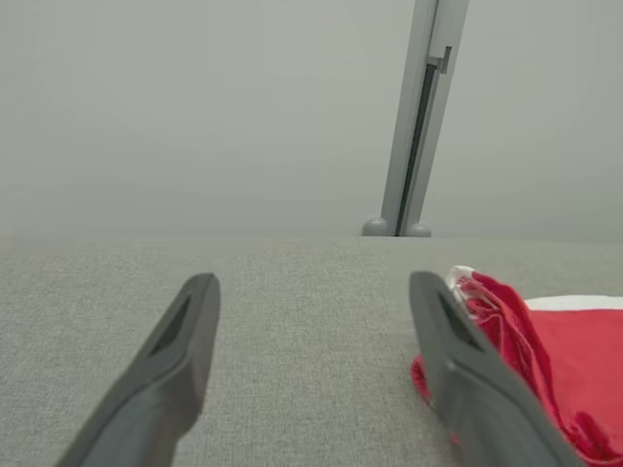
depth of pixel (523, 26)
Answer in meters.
0.641
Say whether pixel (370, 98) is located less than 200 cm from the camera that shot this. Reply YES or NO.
YES
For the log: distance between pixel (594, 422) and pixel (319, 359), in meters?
0.152
